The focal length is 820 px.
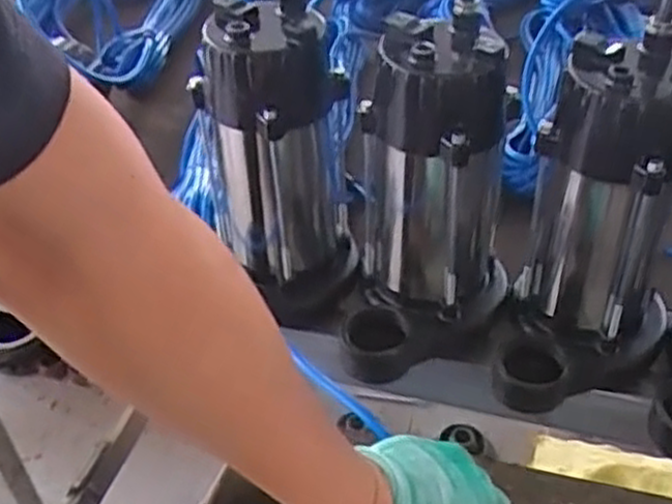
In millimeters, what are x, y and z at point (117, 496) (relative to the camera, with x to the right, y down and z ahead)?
(-373, 418, 1407)

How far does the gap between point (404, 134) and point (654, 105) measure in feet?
0.531

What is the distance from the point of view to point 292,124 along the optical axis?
0.568 m

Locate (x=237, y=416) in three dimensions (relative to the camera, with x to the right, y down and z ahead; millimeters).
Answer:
(-45, 75, 372)

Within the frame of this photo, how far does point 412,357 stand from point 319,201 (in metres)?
0.146

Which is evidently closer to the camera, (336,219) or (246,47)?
(246,47)

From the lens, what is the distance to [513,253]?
0.812 meters

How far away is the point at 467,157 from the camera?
1.758ft

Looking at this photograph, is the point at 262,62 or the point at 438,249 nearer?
the point at 262,62

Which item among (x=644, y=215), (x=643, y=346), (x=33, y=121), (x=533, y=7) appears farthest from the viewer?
(x=533, y=7)

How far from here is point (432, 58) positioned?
0.501 m

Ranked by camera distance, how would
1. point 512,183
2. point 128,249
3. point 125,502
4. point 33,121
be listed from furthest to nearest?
point 125,502 > point 512,183 > point 128,249 > point 33,121

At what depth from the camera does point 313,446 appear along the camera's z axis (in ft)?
1.274

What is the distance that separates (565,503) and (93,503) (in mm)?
894

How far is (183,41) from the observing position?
1.030 m

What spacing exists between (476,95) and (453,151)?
0.128 feet

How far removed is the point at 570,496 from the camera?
1.769 feet

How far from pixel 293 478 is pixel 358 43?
0.663 metres

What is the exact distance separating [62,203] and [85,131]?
0.027 metres

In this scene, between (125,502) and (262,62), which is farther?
(125,502)

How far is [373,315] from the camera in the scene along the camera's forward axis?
619 millimetres

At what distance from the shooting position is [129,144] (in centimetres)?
30.8

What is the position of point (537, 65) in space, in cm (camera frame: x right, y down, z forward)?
(22.0, -20.3, 88.6)
